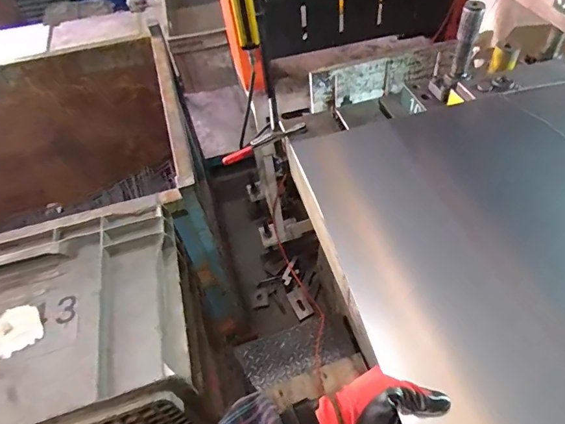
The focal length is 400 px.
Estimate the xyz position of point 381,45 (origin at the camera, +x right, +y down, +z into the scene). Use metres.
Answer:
(0.405, -0.675, 1.592)

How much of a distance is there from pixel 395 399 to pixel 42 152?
1.894 metres

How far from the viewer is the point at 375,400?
1.249 feet

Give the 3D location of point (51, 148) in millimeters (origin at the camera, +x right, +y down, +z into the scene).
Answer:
(-998, -276, 1850)

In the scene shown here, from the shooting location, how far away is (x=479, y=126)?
2.259ft

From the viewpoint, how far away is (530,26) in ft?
4.303

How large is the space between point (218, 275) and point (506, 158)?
1.013m

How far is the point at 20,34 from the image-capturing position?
2075 millimetres

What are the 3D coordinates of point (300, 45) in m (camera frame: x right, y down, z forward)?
(0.065, -0.574, 1.387)

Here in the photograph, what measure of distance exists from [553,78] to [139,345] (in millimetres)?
807

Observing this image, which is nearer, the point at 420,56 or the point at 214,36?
the point at 420,56

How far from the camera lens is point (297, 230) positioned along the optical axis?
198.4cm

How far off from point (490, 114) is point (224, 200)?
171.2 cm

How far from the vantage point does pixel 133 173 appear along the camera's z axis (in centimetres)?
208.9

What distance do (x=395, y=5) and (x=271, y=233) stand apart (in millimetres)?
1113

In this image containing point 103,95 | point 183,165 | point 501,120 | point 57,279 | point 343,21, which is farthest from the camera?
point 103,95

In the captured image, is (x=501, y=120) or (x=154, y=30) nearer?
(x=501, y=120)

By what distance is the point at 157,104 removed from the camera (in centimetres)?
190.7

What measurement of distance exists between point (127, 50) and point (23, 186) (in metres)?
0.755

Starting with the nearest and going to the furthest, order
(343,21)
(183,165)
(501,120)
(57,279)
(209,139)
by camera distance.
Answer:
(57,279), (501,120), (183,165), (343,21), (209,139)

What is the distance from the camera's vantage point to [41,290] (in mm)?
522

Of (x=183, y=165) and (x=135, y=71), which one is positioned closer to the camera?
(x=183, y=165)

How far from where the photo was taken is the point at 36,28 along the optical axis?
6.844ft
